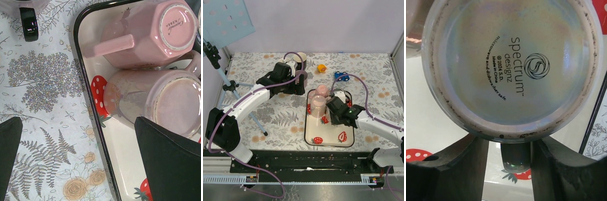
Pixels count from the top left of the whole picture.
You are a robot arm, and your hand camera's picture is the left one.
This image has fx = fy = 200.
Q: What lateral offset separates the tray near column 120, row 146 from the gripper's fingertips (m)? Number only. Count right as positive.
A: +0.066
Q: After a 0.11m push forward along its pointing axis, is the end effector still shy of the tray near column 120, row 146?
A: no
